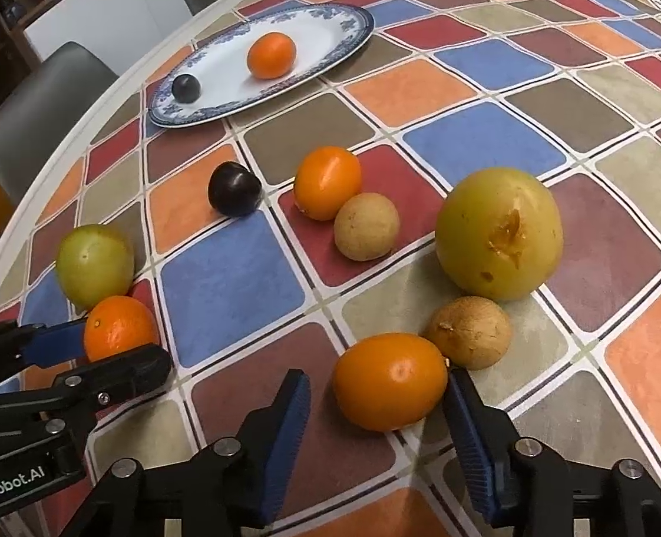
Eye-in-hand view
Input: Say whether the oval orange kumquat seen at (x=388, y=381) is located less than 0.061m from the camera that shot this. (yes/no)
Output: No.
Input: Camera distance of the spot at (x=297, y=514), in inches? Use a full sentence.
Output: In camera coordinates, the spot at (x=297, y=514) has a depth of 4.3in.
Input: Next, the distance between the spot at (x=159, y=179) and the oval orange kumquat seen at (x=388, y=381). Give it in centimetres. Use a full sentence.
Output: The oval orange kumquat seen at (x=388, y=381) lies at a distance from the spot at (x=159, y=179) of about 21.6cm.
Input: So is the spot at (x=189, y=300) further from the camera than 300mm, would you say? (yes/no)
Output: No.
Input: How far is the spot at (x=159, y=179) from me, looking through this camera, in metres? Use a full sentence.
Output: Relative to the camera, the spot at (x=159, y=179) sits at a depth of 0.233m.
